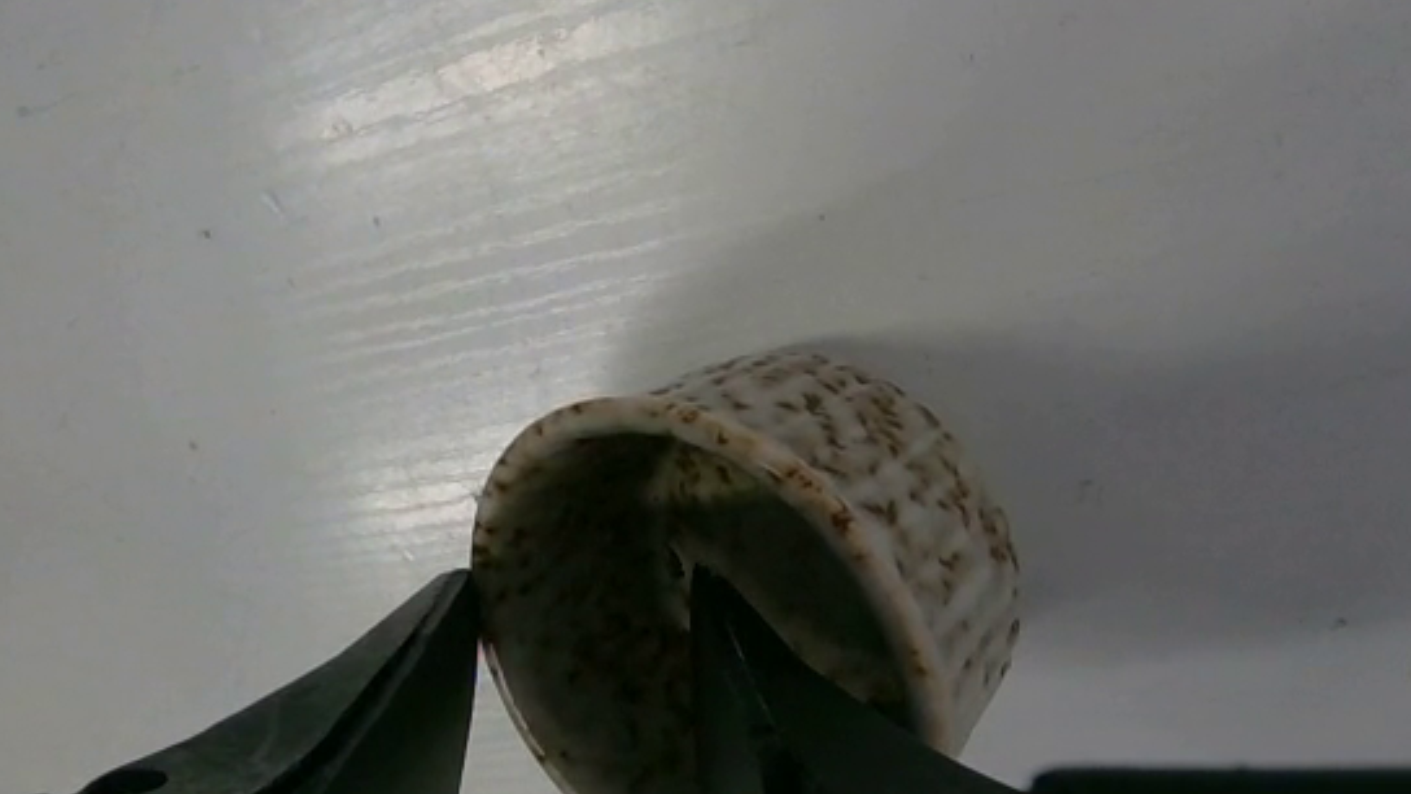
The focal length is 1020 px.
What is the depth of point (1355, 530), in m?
0.146
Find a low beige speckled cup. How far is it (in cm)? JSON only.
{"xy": [784, 468], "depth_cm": 11.3}
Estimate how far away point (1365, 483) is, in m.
0.144
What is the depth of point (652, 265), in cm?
16.1
